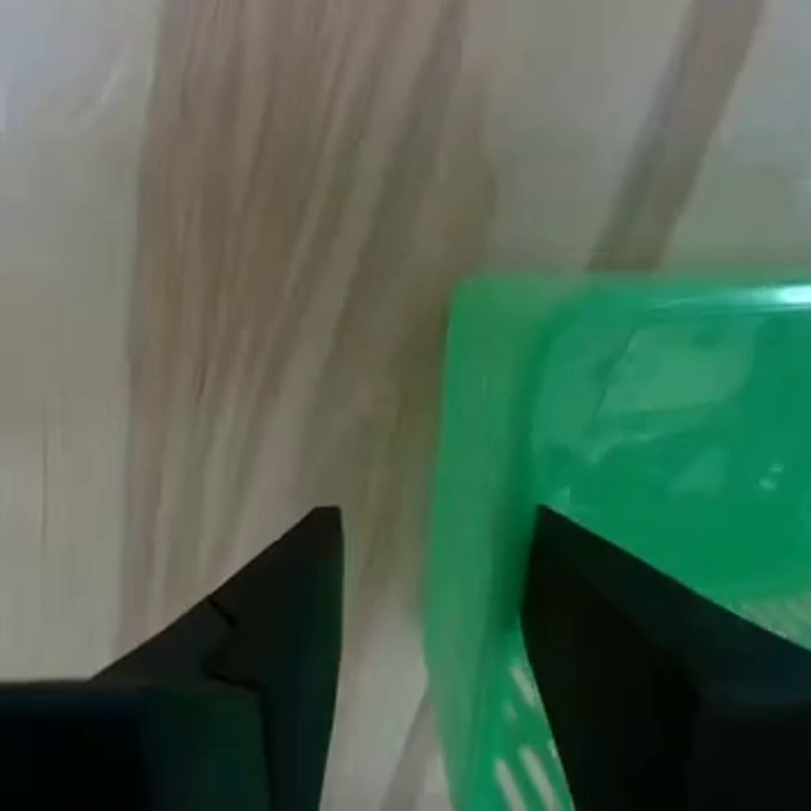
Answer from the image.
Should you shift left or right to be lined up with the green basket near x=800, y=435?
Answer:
right
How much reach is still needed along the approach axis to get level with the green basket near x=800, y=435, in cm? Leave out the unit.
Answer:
7
